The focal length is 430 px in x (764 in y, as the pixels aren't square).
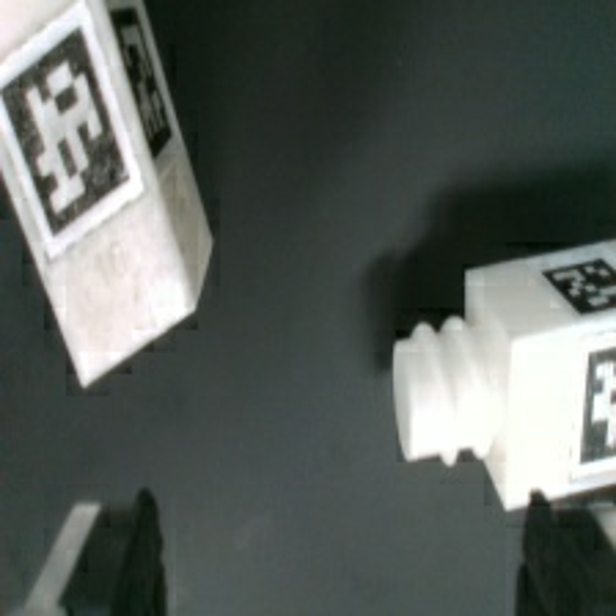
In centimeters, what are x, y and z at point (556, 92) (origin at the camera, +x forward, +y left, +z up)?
(13.0, -7.3, 3.5)

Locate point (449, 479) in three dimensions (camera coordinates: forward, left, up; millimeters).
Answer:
(155, -49, -35)

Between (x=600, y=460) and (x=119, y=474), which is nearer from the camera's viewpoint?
(x=600, y=460)

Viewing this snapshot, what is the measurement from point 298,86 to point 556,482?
9.6cm

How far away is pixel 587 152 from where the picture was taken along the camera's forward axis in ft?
0.440

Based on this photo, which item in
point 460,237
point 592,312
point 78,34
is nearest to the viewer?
point 78,34

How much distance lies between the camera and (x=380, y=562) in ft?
0.524

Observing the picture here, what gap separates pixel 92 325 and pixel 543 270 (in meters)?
0.125

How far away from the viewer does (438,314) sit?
141 mm

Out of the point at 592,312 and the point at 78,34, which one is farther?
the point at 592,312

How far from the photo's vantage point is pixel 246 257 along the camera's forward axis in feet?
0.434

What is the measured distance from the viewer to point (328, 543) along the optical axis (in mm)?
156

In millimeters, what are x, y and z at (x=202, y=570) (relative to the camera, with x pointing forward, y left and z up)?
(154, 39, -53)

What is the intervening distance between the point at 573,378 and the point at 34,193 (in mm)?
133

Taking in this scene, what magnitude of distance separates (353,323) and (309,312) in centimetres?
1.4

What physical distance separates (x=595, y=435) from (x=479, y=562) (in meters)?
0.057

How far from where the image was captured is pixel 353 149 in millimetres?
128

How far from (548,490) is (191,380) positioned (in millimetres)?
108

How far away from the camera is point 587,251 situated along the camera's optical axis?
136 millimetres

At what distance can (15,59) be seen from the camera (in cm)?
8.8

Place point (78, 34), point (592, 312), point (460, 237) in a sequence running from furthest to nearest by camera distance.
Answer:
point (460, 237) > point (592, 312) > point (78, 34)

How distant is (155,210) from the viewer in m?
0.097

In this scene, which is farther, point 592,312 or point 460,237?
point 460,237
